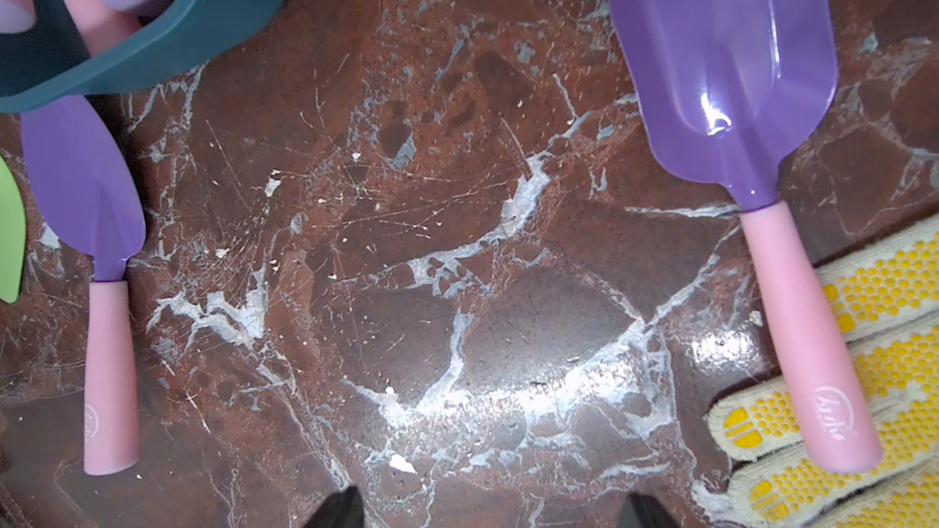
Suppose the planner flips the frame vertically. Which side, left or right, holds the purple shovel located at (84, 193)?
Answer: left
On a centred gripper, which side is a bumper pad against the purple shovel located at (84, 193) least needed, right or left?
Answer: right
